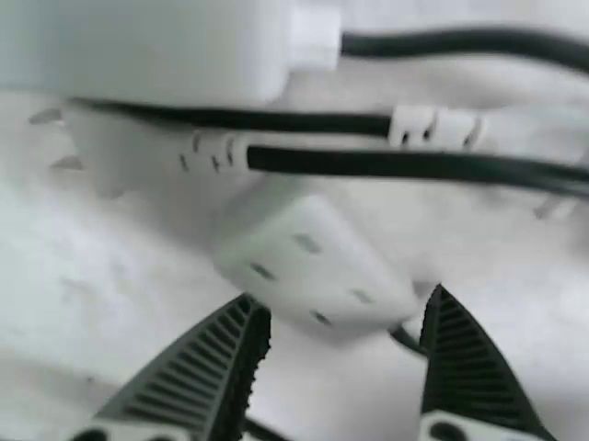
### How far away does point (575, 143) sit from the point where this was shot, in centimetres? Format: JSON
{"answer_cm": 9.3}

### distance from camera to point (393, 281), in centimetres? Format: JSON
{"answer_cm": 10.9}

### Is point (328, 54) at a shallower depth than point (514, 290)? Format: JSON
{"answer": true}

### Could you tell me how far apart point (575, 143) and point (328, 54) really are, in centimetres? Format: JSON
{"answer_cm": 5.9}

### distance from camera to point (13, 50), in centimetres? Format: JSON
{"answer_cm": 6.3}

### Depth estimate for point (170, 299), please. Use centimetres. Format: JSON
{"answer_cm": 14.4}

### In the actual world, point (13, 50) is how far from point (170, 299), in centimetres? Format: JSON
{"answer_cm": 9.7}

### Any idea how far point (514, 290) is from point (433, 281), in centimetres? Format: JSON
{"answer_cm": 2.4}

